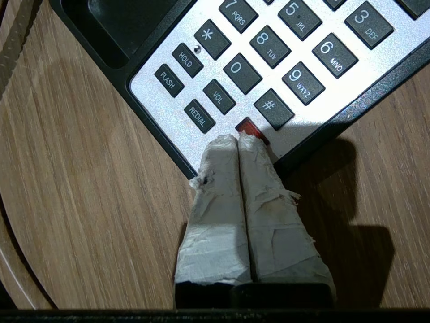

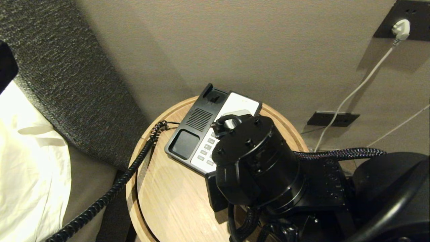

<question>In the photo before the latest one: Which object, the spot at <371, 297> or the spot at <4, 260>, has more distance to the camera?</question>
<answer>The spot at <4, 260></answer>
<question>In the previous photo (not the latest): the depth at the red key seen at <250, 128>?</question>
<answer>12.6 centimeters</answer>
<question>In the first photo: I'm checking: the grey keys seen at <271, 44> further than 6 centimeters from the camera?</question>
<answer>Yes</answer>
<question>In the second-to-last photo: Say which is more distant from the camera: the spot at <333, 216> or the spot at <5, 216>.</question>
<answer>The spot at <5, 216></answer>
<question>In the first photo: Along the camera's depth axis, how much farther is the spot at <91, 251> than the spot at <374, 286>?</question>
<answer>3.1 centimeters</answer>
